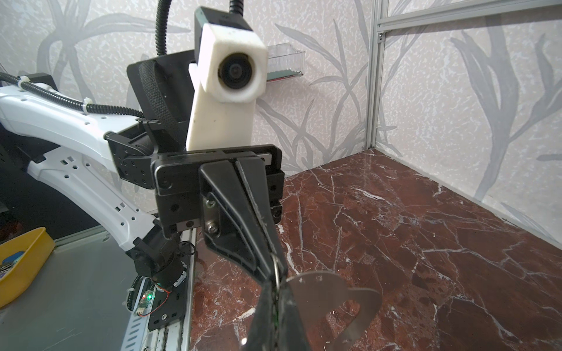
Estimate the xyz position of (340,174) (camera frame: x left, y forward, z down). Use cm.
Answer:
(-23.5, 69.3, -0.8)

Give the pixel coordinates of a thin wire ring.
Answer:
[275,267]

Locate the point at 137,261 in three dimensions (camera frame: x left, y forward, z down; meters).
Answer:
(0.262, 0.380, 0.153)

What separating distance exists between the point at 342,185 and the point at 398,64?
15.81 inches

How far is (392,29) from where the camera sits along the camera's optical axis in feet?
1.925

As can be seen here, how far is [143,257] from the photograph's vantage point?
38.2 centimetres

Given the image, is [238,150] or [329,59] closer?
[238,150]

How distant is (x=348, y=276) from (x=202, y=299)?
1.023 ft

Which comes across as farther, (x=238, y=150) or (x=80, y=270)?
(x=80, y=270)

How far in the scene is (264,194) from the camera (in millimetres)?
126

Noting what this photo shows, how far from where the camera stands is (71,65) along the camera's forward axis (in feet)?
1.647

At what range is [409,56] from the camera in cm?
59.2

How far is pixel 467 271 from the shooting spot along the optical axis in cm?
37.3

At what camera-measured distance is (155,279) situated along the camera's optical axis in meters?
0.417

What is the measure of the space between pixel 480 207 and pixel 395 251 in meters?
0.252

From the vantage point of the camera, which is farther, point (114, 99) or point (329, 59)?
point (329, 59)

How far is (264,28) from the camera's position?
57.8 cm

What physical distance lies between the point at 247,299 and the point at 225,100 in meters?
0.404
